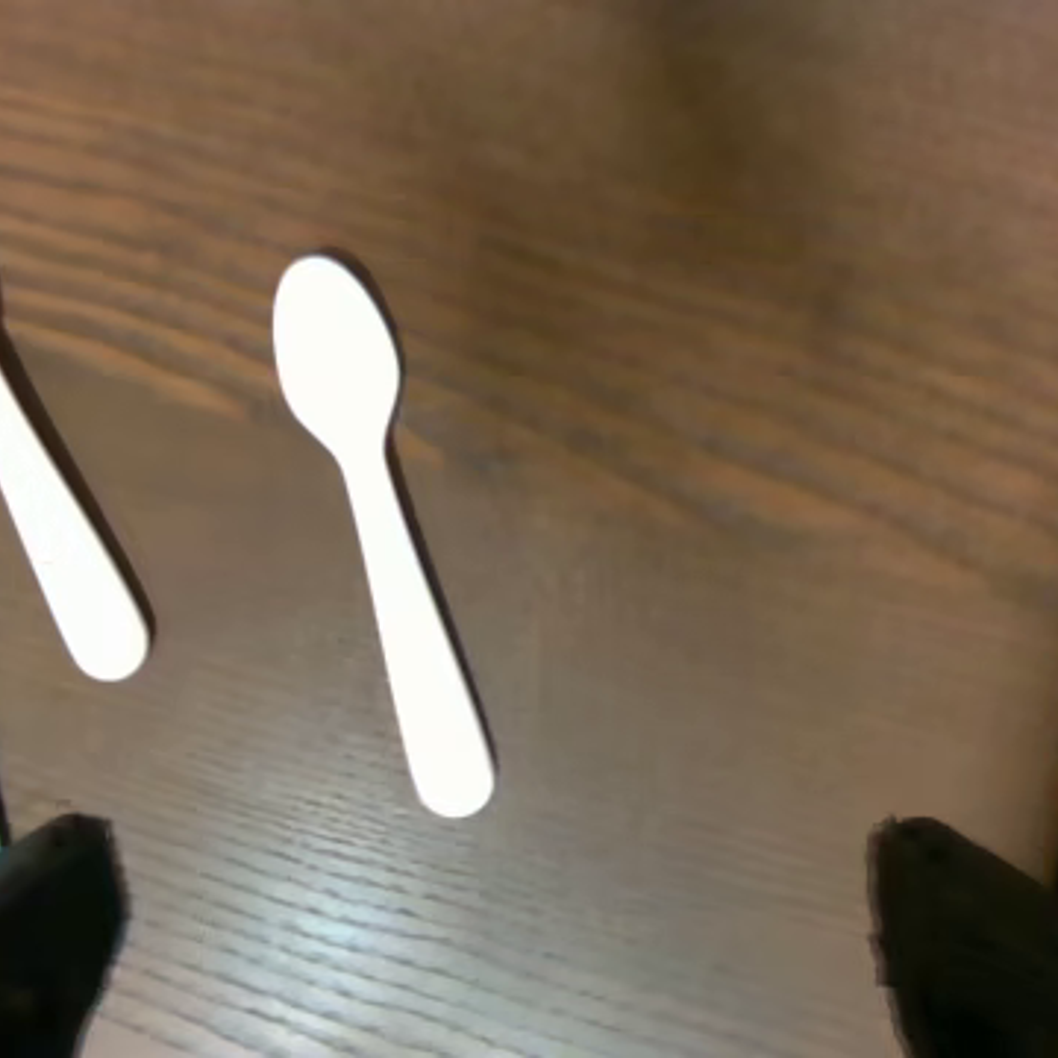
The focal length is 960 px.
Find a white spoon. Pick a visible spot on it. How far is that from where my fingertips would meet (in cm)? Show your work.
Where the fingertips would meet: at (476, 869), depth: about 9.5 cm
White spoon: at (339, 357), depth: about 27.0 cm
Forward = object depth - fingertip depth = 27.0 - 9.5 = 17.5 cm
Right of the fingertips: about -4.0 cm
Down from the fingertips: about -8.3 cm
Straight-line distance = sqrt(forward^2 + right^2 + down^2) = sqrt(17.5^2 + (-4.0)^2 + (-8.3)^2) = 19.8 cm
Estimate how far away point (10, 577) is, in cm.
27.6
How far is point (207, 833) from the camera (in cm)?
27.4
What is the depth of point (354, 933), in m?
0.272
